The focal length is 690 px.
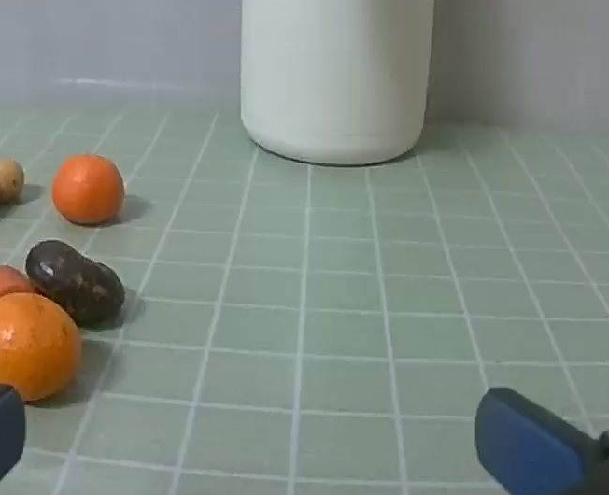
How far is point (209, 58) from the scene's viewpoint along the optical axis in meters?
0.55

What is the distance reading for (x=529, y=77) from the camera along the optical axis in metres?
0.54

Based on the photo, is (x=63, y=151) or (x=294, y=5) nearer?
(x=294, y=5)

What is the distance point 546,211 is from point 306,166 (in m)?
0.15

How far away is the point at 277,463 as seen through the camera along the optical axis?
0.722 feet

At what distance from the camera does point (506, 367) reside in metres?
0.27

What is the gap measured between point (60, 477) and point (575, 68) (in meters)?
0.49

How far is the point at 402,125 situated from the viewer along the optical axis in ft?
1.46

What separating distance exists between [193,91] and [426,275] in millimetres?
307

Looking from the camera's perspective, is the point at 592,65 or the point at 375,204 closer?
the point at 375,204

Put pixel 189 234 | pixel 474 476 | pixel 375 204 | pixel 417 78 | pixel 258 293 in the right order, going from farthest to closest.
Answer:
pixel 417 78
pixel 375 204
pixel 189 234
pixel 258 293
pixel 474 476

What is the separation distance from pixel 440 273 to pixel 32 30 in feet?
1.35

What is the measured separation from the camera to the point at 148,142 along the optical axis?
0.47 metres

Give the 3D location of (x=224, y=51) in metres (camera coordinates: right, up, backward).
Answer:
(-0.063, 0.157, -0.543)

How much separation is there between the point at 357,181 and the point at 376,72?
6.8 centimetres

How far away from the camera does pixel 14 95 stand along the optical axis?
1.858 feet

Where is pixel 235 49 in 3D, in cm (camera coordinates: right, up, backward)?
(-5.4, 15.8, -54.1)

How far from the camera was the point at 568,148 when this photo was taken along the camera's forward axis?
0.50m

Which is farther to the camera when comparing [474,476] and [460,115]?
[460,115]

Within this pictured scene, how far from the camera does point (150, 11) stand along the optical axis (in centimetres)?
53.1

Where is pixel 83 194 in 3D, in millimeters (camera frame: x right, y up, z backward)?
(-113, 27, -344)

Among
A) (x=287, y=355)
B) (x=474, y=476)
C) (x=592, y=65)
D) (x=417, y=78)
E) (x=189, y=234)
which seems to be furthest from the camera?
(x=592, y=65)

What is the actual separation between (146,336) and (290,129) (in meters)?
0.20
